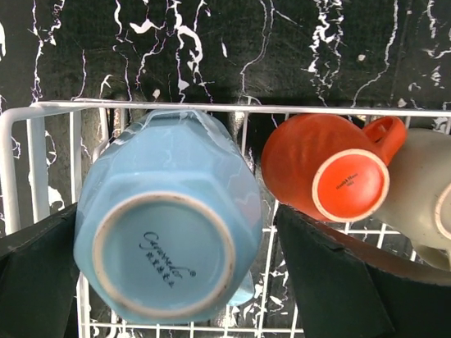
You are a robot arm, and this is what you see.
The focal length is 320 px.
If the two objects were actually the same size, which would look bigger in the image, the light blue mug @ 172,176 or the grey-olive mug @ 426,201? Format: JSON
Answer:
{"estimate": "the light blue mug"}
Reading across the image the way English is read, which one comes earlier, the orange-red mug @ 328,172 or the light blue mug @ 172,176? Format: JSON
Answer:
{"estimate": "the light blue mug"}
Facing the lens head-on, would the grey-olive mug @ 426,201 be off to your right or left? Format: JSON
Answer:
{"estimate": "left"}
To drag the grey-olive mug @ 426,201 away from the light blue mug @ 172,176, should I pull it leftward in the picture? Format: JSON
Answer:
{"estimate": "no"}
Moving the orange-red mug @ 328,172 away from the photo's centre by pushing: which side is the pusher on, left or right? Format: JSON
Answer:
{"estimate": "left"}
